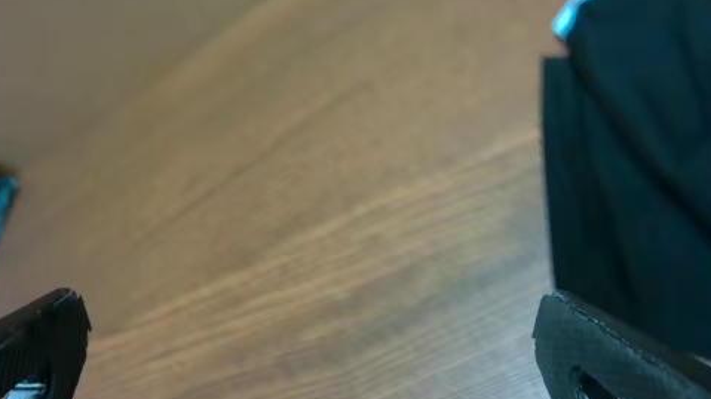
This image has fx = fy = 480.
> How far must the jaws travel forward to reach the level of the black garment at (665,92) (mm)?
Approx. 134 millimetres.
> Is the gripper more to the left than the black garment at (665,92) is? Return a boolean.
True
